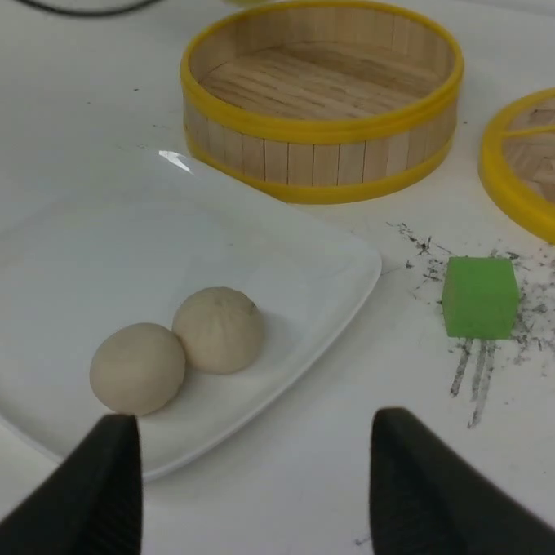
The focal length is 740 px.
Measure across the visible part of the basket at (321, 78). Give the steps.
Physical size ≈ 20.2 cm
Edge pixels: (184, 101), (456, 101)
Size in the image = 456 - 184 = 272 px
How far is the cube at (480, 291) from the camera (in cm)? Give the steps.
Physical size ≈ 4.7 cm
Edge pixels: (479, 338), (481, 258)
Size in the image = √((481 - 479)² + (338 - 258)²) = 80 px
Distance from the camera = focal length × physical size / size in the image = 740 × 4.7 / 80 = 43.5 cm
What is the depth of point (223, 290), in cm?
42.2
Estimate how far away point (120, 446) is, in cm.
10.2
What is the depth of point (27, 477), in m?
0.383
